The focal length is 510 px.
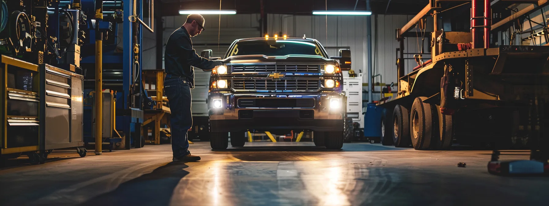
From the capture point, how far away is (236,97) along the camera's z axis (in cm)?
804

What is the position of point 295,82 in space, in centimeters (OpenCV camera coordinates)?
(34, -34, 820)

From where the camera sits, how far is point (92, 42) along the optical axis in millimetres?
11180

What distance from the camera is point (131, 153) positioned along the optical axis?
29.5 feet

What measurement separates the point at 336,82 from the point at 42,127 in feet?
14.3

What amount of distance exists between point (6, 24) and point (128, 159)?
2272mm

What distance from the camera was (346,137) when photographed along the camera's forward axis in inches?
733

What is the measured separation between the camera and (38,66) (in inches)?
246

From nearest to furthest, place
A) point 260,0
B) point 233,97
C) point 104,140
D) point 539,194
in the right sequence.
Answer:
point 539,194 → point 233,97 → point 104,140 → point 260,0

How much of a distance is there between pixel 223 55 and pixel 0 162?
19.0m

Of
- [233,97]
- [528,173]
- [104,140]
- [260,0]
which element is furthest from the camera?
[260,0]

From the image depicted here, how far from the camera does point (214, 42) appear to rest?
25.0 metres

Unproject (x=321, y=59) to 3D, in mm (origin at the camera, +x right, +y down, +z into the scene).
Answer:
(762, -702, 8305)

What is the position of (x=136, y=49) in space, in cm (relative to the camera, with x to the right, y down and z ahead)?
(-310, -120, 1148)

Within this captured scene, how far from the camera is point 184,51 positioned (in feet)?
20.5

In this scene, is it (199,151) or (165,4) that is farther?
(165,4)

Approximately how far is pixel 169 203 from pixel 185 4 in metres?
22.6

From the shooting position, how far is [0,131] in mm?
5414

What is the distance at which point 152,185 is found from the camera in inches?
156

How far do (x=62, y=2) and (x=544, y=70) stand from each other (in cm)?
925

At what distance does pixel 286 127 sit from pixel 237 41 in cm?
246

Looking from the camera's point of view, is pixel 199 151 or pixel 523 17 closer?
pixel 199 151

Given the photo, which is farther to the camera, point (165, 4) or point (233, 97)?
point (165, 4)
